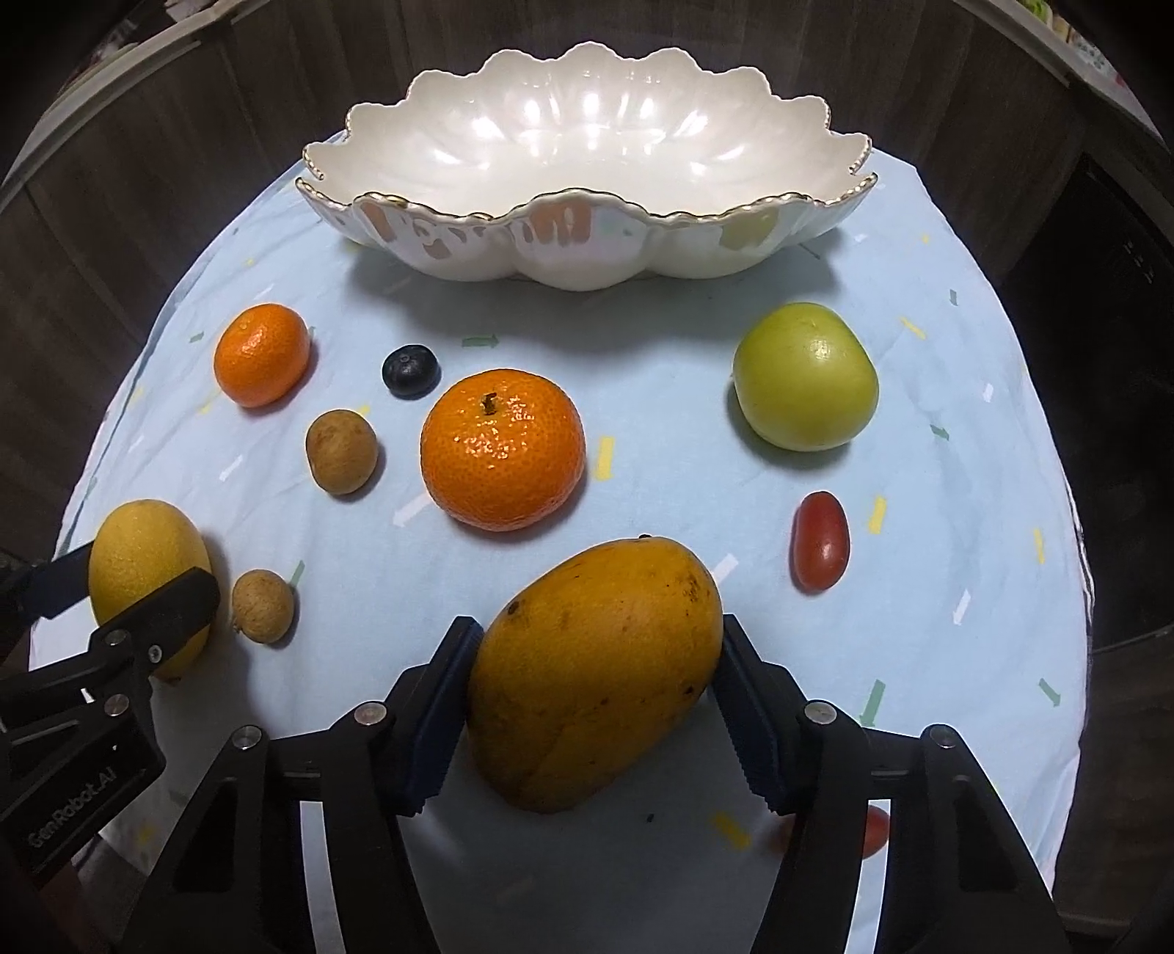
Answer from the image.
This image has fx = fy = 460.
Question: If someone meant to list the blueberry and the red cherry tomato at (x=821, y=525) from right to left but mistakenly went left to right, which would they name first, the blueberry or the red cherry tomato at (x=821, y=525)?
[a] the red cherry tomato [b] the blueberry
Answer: [b] the blueberry

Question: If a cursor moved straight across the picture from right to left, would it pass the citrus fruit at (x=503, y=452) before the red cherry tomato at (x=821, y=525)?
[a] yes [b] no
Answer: [b] no

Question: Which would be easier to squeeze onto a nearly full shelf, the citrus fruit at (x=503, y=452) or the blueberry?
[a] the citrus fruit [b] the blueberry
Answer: [b] the blueberry

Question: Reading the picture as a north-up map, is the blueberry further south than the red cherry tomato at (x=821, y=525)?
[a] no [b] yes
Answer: [a] no

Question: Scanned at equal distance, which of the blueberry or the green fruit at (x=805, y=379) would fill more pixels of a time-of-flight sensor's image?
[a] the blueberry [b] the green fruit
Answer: [b] the green fruit

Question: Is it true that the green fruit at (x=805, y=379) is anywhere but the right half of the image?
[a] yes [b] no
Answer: [b] no

